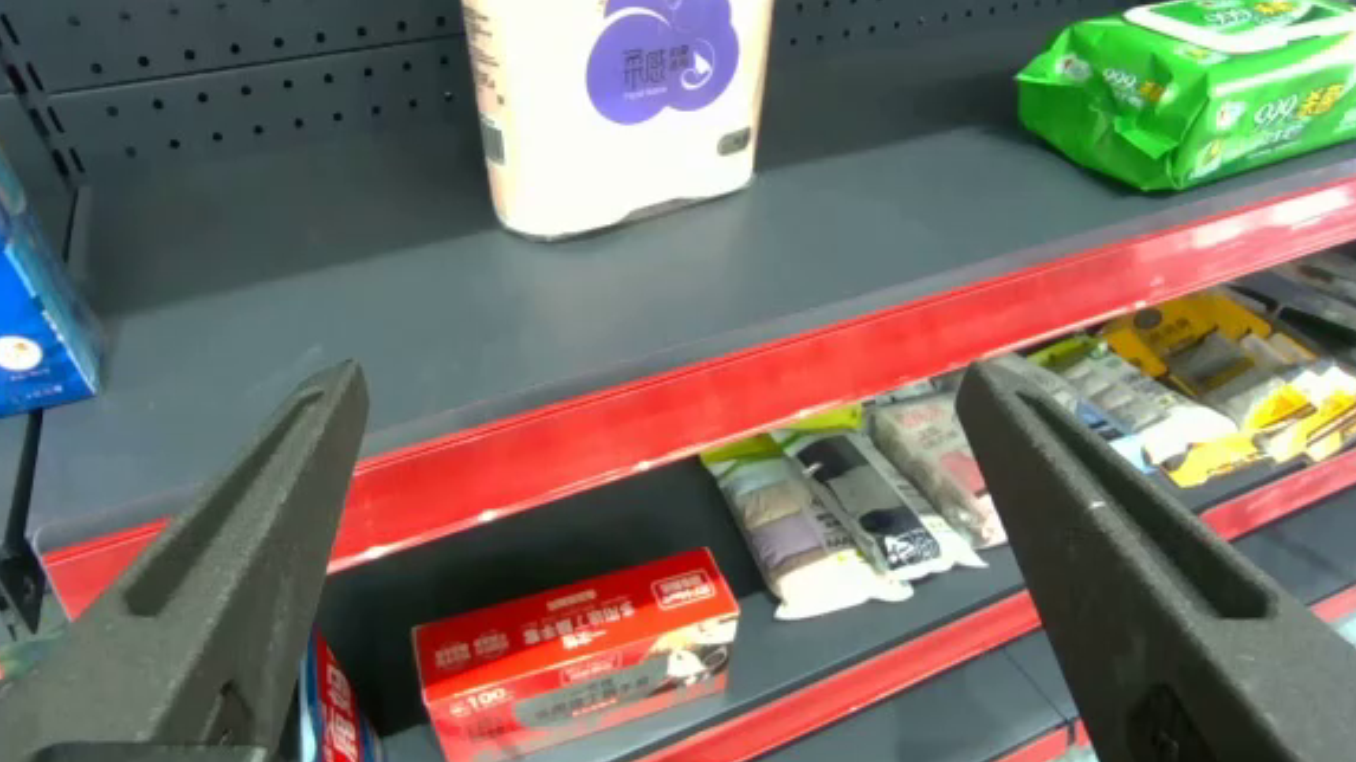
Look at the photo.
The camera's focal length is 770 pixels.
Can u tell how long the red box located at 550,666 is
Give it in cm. Best guess, 23.8 cm.
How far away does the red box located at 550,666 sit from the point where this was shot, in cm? Close to 56.0 cm.
